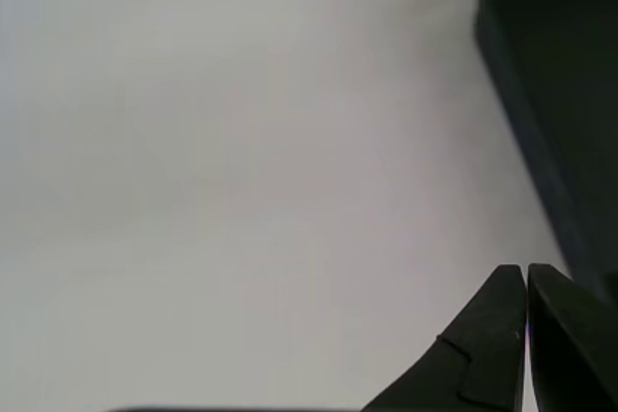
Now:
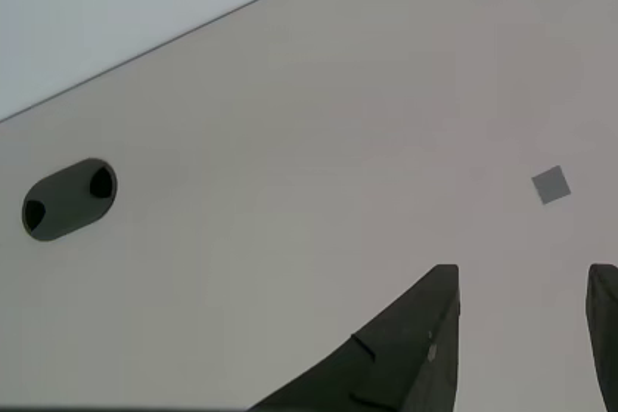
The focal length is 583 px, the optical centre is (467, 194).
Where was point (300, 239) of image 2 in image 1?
out of view
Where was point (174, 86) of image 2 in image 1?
out of view
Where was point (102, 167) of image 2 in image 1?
out of view
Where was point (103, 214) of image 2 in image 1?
out of view
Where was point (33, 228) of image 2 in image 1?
out of view
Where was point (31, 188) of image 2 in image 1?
out of view
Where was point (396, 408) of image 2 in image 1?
on the gripper
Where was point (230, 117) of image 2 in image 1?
out of view
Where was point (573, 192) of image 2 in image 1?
out of view
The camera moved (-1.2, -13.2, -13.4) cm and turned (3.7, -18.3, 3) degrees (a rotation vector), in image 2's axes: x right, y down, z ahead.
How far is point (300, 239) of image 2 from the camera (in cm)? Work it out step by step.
In image 1: out of view, so can't triangulate
Depth by eye ≈ 47.0 cm
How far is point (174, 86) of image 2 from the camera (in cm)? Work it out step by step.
In image 1: out of view, so can't triangulate
Depth by eye ≈ 53.1 cm
